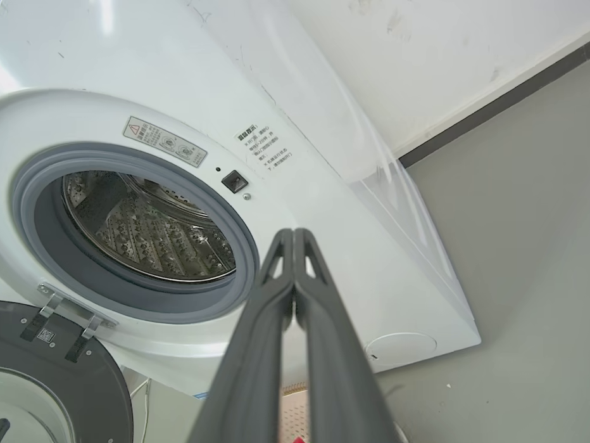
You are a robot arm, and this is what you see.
Point x=274, y=161 appears at a camera distance of 11.9 inches.
Between point x=259, y=225 and point x=62, y=83, the more distant from the lens is point x=259, y=225.
From the viewpoint of this photo, point x=136, y=24 is 9.2 inches away.
The camera sees point x=487, y=309 at a depth of 21.7 inches.
The depth of point x=232, y=175 is 13.3 inches.
From the lens, point x=348, y=150 is about 16.1 inches away.
In the real scene, point x=232, y=175 and point x=259, y=225 are separated by 3.0 inches, point to point.
